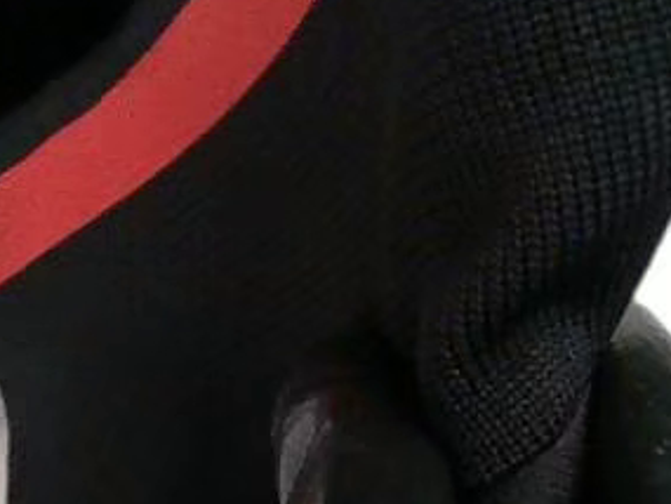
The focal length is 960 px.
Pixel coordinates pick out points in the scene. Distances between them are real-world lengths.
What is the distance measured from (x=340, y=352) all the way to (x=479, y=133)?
0.081ft

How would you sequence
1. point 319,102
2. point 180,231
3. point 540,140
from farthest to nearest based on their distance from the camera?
1. point 180,231
2. point 319,102
3. point 540,140

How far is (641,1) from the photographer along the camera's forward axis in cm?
6.2

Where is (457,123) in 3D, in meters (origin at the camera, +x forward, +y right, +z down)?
(0.068, 0.009, -0.009)

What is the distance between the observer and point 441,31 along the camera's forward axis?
0.227 ft

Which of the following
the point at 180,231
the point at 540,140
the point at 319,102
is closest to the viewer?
the point at 540,140

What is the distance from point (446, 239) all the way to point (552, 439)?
1.6cm

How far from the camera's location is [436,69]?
0.230ft

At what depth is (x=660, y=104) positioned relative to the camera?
63 millimetres

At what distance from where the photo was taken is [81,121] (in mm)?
136

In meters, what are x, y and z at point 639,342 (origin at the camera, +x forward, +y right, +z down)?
(0.072, 0.023, 0.007)

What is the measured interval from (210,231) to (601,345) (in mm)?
71

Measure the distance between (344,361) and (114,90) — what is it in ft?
0.226

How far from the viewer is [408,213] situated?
7.7 cm

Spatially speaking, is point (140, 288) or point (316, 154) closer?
point (316, 154)

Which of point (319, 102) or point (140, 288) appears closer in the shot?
point (319, 102)

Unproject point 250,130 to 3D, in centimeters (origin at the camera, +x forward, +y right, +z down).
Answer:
(12.1, -1.1, -1.5)

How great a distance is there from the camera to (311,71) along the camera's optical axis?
109mm

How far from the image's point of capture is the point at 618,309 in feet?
0.230

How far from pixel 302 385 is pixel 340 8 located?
0.043 m

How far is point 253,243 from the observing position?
12.5cm

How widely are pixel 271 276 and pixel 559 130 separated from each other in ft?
0.213

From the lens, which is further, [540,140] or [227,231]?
[227,231]
